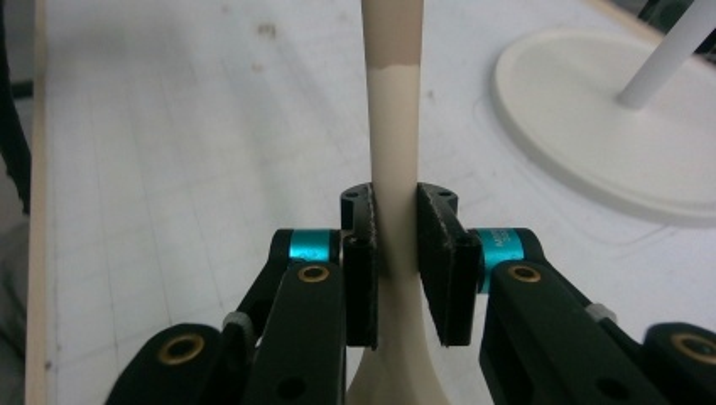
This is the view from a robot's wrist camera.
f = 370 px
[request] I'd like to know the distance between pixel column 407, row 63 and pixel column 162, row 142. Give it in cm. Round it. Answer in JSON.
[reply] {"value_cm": 20}
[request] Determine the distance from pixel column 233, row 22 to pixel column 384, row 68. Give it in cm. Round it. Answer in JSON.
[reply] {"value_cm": 29}
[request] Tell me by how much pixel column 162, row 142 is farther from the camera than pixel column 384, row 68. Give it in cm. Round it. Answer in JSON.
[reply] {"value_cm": 15}
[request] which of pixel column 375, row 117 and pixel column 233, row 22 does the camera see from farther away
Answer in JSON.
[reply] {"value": "pixel column 233, row 22"}
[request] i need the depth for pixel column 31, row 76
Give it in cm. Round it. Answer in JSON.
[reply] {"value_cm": 27}
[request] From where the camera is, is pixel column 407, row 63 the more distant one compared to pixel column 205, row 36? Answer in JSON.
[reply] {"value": false}
